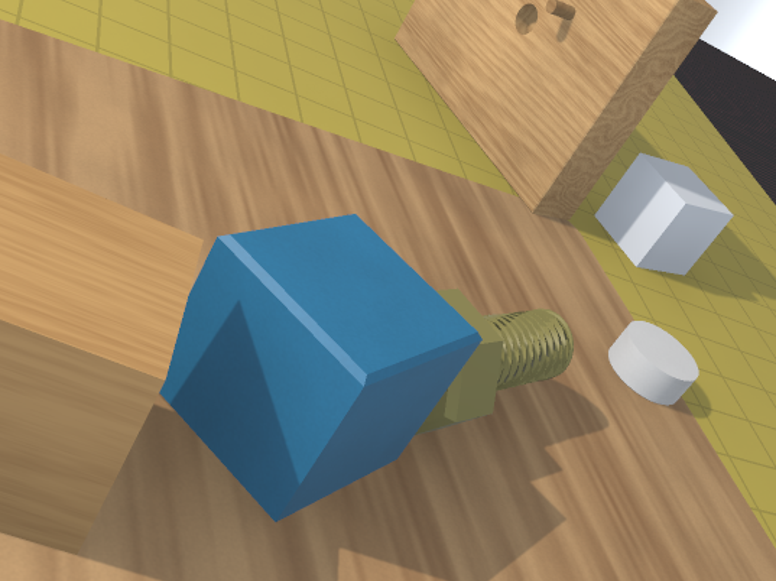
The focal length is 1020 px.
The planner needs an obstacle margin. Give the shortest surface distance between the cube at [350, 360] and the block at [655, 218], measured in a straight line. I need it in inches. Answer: 7.7 in.
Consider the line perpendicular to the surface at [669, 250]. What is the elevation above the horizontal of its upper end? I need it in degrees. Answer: 0°.
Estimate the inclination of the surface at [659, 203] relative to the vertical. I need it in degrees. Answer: 0°.
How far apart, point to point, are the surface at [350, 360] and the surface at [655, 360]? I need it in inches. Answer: 6.3 in.
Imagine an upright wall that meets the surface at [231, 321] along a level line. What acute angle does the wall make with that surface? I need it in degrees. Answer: 0°.
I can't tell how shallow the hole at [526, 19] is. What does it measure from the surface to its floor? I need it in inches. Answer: 0.3 in.
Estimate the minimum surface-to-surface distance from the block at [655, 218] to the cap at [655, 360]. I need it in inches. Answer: 2.6 in.
